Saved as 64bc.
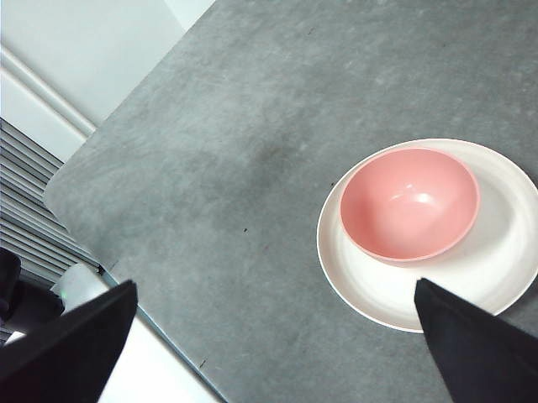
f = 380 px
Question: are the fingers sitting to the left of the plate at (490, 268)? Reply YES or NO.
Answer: YES

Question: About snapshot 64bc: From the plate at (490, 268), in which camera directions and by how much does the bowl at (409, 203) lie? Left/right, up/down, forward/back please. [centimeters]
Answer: left: 4.6 centimeters, then up: 5.5 centimeters, then forward: 6.5 centimeters

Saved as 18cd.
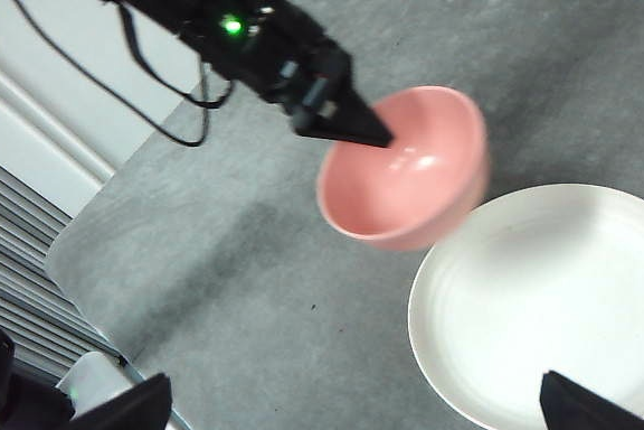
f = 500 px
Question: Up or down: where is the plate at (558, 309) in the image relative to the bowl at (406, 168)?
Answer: down

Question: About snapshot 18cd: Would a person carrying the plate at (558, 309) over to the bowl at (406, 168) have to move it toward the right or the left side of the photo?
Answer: left

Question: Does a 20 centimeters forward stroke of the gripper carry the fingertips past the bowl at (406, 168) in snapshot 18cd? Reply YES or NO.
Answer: NO

